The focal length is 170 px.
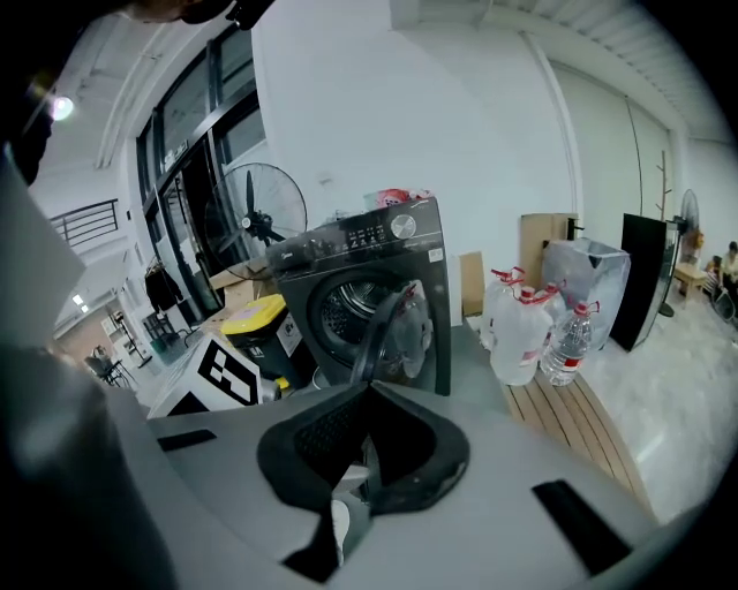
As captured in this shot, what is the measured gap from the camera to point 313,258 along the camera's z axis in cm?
52.6

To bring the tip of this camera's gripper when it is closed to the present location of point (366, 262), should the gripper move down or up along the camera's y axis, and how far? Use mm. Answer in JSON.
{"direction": "up", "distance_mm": 155}

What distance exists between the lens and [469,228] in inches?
41.81

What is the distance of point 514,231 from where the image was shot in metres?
1.00

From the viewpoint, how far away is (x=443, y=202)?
1.02 meters

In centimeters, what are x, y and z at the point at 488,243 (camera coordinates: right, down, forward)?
(85.1, -38.5, 107.9)

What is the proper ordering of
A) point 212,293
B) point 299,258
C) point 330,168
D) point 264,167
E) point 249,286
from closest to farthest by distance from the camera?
point 299,258, point 264,167, point 330,168, point 249,286, point 212,293

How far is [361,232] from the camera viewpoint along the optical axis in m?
0.46

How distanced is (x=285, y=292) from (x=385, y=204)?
0.49 meters

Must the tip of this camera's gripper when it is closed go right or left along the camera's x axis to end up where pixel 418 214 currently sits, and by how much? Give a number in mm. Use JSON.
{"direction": "right", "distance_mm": 134}

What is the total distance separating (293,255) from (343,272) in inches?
7.10

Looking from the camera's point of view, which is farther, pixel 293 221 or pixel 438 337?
pixel 293 221

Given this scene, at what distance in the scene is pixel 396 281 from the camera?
1.682ft

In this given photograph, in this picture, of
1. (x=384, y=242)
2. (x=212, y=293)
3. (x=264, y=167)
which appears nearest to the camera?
(x=384, y=242)

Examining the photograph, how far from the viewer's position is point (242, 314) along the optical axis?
2.843ft

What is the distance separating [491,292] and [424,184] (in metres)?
0.80

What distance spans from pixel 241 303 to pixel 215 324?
307 mm

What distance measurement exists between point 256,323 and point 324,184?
1006mm

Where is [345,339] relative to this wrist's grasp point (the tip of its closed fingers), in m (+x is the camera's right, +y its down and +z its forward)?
(-0.095, 0.124, 0.607)

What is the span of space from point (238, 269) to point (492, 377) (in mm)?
1944

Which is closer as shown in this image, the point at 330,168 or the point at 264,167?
the point at 264,167

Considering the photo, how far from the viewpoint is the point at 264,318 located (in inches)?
31.79

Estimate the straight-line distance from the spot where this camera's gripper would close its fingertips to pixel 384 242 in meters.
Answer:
0.41

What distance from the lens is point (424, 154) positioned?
90.6 centimetres

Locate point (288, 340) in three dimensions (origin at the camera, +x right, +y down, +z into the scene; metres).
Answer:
(-0.471, 0.253, 0.948)

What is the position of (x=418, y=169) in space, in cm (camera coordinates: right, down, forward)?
(31.3, -82.5, 95.8)

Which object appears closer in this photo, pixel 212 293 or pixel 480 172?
pixel 480 172
